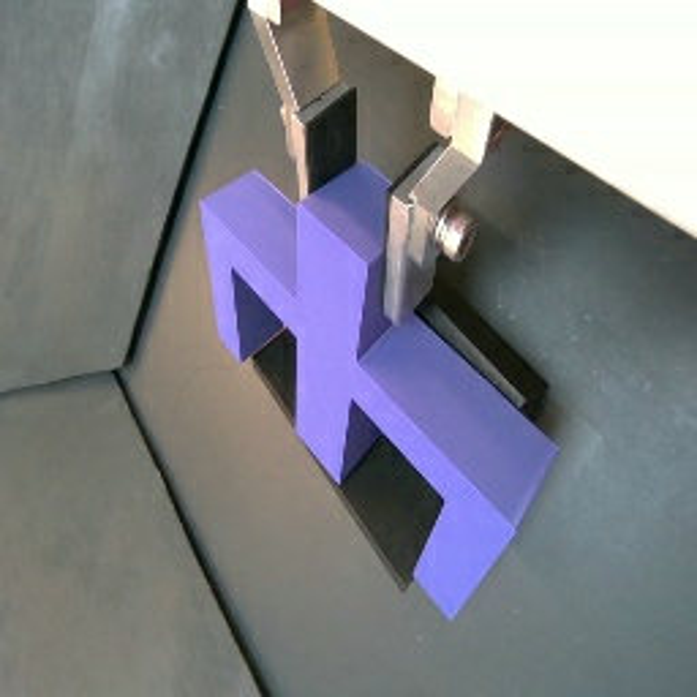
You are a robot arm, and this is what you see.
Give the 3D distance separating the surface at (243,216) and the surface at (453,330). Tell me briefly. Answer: About 0.094 m.
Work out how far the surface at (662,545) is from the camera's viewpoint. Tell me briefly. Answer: Looks like 0.161 m.
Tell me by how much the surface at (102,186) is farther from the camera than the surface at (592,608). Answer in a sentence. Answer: I'd say 0.146 m.
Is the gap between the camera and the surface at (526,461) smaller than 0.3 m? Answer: yes
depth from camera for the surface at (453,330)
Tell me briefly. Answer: Depth: 0.159 m.
